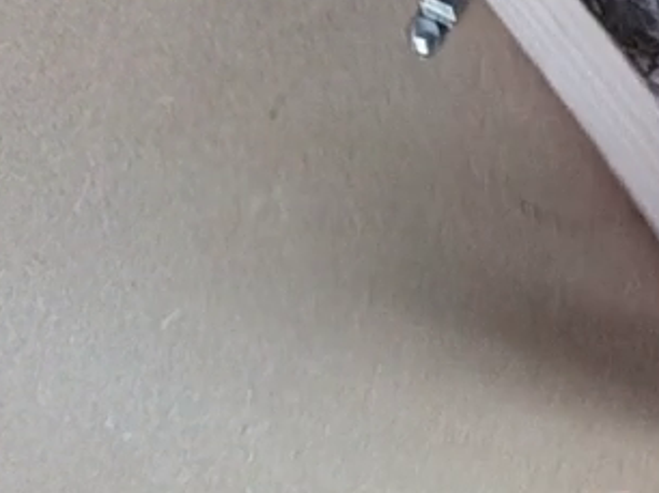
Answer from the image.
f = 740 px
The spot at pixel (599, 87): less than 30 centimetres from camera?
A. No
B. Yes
B
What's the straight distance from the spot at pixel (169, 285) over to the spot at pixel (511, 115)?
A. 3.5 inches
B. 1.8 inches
A
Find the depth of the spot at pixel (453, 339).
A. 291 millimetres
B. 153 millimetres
B
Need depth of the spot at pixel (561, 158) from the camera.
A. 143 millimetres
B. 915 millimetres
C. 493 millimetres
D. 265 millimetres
A
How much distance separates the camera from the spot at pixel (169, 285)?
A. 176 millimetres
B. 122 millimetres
A
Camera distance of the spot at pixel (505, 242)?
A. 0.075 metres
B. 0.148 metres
B
